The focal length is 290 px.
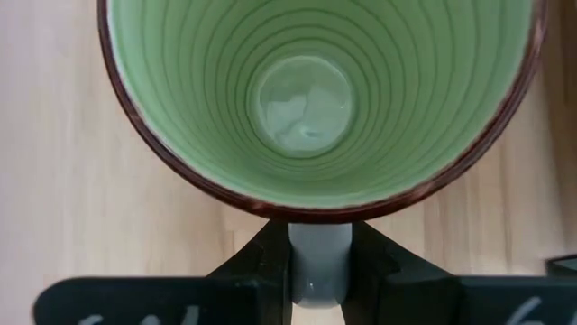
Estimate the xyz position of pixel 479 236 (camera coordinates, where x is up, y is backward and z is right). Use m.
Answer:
(-0.042, -0.170, 0.114)

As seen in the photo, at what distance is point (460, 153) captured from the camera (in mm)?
61

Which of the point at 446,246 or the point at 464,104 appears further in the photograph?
the point at 446,246

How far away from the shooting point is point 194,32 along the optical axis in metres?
0.089

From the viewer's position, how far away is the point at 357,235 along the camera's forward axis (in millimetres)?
79

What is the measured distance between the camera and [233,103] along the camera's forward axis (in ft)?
0.402

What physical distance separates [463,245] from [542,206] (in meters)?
0.054

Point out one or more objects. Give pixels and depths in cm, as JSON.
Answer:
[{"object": "pale green mug", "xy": [315, 100], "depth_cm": 14.9}]

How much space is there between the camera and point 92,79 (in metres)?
0.160

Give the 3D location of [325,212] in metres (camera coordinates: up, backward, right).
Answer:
(-0.010, -0.060, 0.008)

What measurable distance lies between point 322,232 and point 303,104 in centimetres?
8.5

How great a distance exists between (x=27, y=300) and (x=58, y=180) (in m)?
0.065

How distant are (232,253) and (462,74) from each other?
0.135 metres

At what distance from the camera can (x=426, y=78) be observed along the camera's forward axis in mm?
92

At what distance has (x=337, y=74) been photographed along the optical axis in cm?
14.5

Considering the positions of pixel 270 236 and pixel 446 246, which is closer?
pixel 270 236

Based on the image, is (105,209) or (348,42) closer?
(348,42)

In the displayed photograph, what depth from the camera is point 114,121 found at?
160 mm
